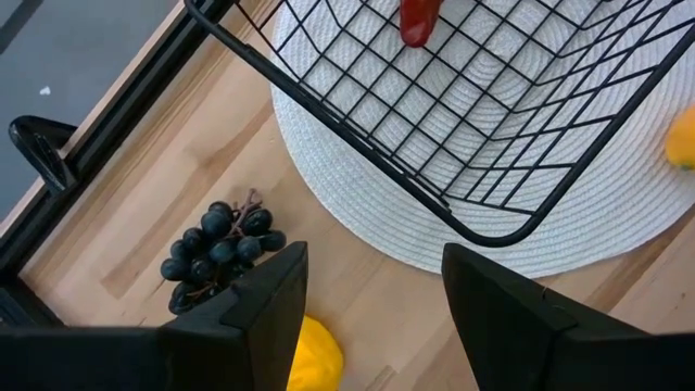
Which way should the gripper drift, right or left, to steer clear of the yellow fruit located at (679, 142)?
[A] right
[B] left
[B] left
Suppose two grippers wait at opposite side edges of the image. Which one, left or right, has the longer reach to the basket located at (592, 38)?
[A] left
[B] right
[A] left
